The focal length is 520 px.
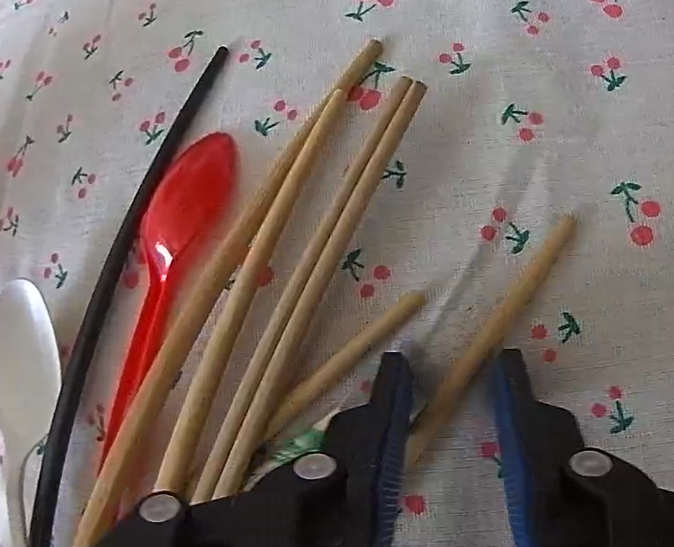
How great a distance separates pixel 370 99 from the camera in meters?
0.148

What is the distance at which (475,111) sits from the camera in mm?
138

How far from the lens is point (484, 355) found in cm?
12.2

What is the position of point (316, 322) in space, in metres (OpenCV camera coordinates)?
(-0.006, 0.013, 0.137)

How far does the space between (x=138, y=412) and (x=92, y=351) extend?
0.106 feet

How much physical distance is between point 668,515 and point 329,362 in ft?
0.292

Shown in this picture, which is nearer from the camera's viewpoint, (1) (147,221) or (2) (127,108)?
(1) (147,221)

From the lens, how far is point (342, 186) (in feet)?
0.443

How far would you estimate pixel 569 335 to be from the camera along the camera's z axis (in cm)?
11.8

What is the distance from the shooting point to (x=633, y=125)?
12.3 centimetres

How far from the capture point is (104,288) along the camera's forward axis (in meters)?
0.154

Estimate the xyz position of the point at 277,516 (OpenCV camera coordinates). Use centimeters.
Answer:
(-1.0, 3.5, 7.0)

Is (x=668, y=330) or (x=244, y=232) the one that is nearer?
(x=668, y=330)

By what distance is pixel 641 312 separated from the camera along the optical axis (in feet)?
0.370

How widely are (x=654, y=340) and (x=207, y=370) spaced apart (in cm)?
11.4

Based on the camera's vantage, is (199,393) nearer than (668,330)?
No

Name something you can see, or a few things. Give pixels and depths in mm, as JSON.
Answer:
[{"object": "white spoon", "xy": [24, 353], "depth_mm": 161}, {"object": "red spoon", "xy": [183, 194], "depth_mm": 151}]

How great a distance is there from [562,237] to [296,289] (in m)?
0.069
